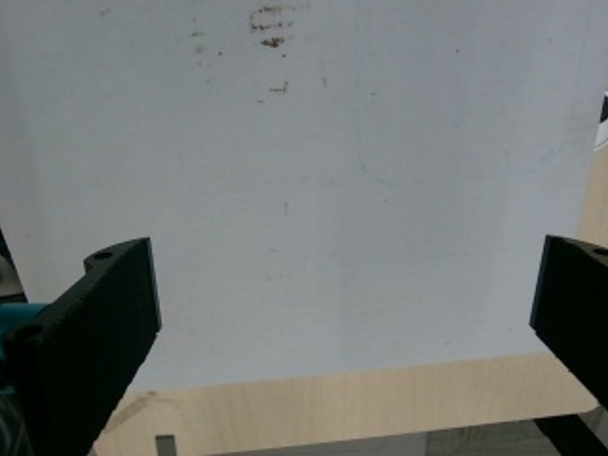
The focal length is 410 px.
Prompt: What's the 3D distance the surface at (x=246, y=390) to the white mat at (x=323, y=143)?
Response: Approx. 0.279m.

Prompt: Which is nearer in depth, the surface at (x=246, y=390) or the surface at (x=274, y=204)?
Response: The surface at (x=274, y=204).

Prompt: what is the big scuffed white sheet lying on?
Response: a light wooden board

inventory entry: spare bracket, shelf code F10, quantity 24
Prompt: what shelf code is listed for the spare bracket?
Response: the spare bracket's shelf code is F10.

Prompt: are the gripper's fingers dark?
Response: yes, they are

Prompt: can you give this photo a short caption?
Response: gripper over a marked work surface

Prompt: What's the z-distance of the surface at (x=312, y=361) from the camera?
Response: Approx. 0.408m.

